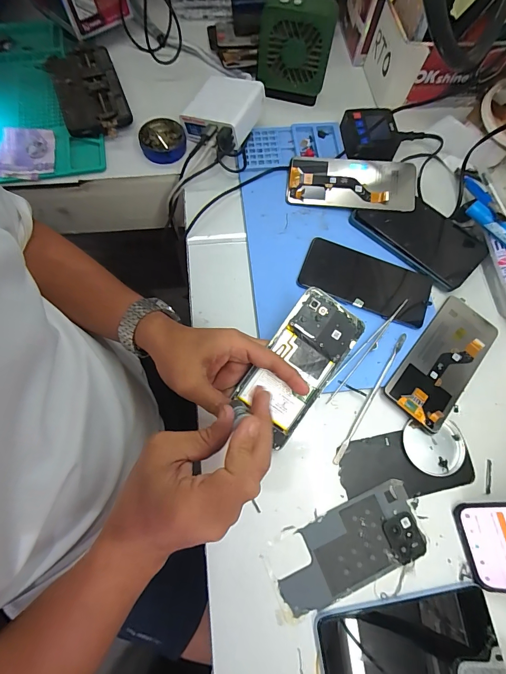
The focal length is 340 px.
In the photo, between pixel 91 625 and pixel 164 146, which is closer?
pixel 91 625

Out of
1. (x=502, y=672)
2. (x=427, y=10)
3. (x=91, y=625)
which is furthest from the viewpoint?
(x=427, y=10)

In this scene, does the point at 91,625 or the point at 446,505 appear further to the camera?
the point at 446,505

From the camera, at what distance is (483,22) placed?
0.411 metres

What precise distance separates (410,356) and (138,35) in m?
0.649

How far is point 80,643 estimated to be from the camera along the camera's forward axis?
25.4 centimetres

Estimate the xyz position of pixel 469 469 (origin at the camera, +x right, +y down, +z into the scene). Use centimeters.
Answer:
(23.6, 14.5, 37.2)

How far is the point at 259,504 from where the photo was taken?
0.348 m

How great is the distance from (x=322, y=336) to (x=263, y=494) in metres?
0.174

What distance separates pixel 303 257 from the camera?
422mm

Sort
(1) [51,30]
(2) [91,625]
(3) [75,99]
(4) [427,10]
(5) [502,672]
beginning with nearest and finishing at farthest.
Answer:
(2) [91,625] < (5) [502,672] < (4) [427,10] < (3) [75,99] < (1) [51,30]

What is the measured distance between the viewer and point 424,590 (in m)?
0.331

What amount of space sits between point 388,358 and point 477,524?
0.184 meters

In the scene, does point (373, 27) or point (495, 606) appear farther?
point (373, 27)

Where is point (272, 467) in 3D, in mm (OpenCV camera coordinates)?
(21, 137, 357)

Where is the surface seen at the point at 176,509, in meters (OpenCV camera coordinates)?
(-0.047, 0.106, 0.210)

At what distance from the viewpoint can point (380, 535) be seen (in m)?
0.345

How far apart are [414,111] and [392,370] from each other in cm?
39.8

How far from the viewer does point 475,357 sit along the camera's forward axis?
39.9 cm

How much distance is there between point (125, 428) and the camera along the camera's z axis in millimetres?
375

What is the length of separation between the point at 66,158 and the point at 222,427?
435 millimetres

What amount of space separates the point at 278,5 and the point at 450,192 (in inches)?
13.18

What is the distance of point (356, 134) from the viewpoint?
450mm
